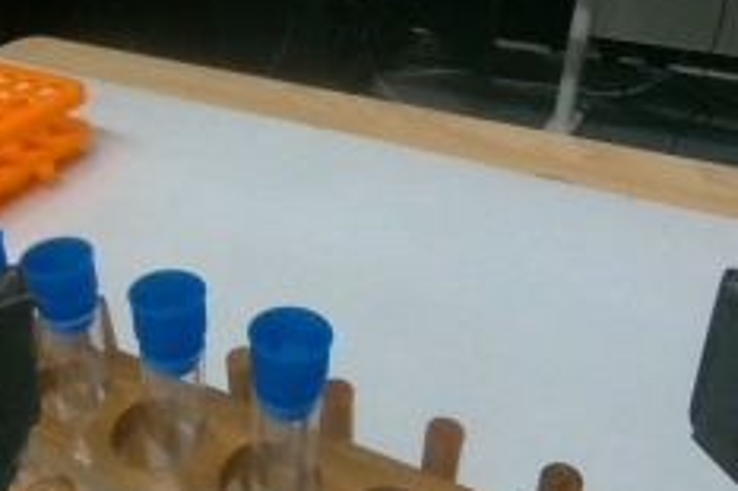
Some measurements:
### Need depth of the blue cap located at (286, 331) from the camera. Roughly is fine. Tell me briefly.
It's 5 inches away.

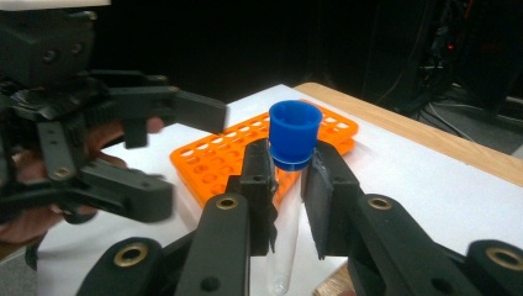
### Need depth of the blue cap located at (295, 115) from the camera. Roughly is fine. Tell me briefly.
It's 3 inches away.

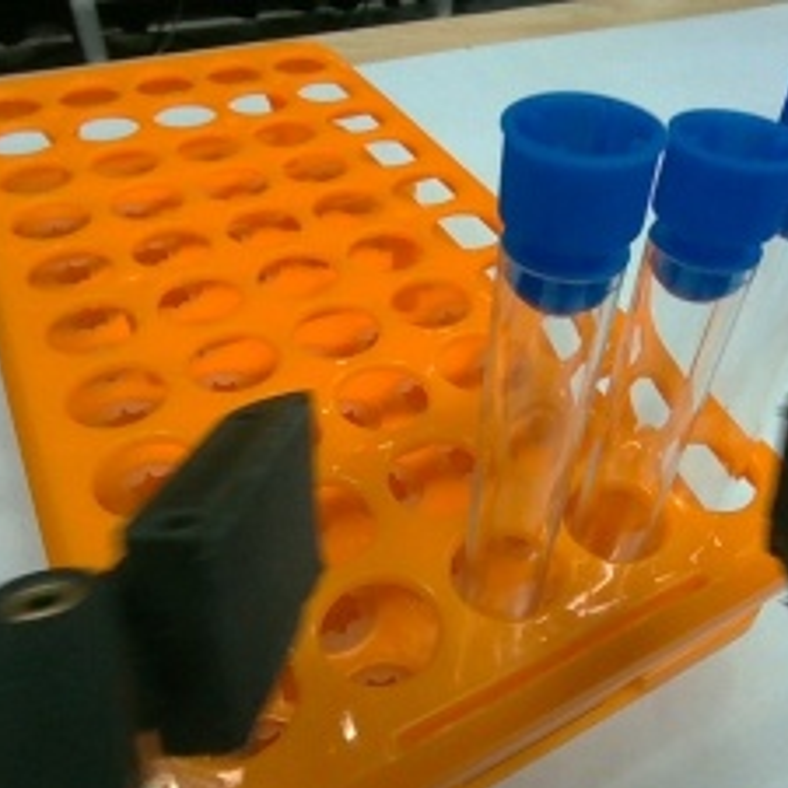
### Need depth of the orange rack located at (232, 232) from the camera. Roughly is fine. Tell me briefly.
It's 7 inches away.

